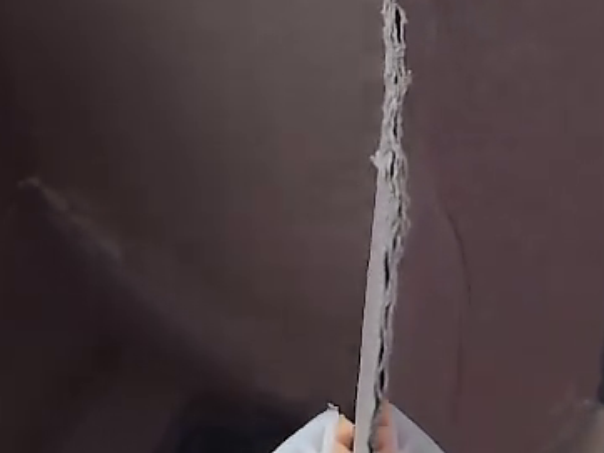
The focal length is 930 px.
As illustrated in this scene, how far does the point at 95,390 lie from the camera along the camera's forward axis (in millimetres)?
298

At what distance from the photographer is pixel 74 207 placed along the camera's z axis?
26.7 cm

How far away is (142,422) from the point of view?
0.943 ft

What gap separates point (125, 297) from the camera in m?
0.28

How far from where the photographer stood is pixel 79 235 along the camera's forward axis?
0.27m

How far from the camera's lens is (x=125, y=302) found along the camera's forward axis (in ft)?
0.94

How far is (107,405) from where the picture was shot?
0.29 m

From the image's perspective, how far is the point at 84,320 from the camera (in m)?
0.29
